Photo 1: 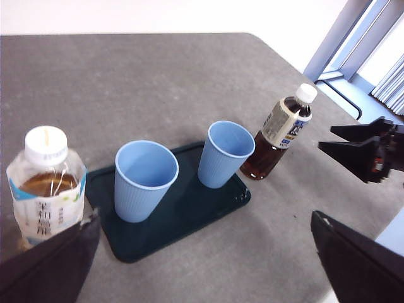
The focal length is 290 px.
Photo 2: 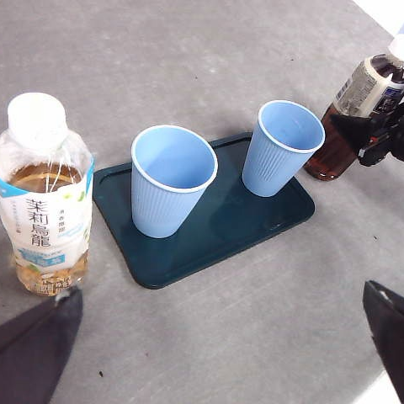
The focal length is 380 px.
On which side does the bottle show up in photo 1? right
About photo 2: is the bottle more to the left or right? left
